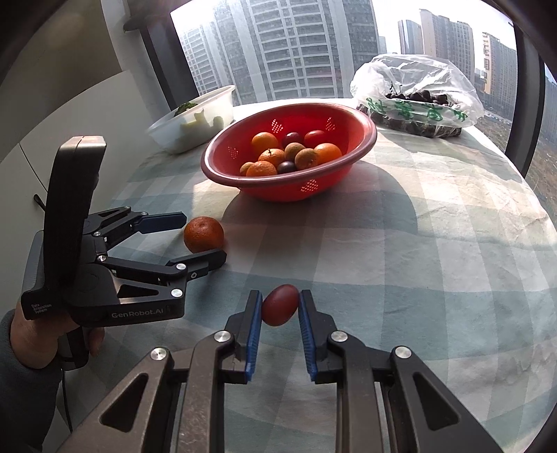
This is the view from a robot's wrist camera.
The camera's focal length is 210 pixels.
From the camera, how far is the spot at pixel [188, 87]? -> Roughly 510 mm.
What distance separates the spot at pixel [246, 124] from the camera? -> Roughly 265 mm.
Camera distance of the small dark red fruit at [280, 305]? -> Roughly 116 mm.
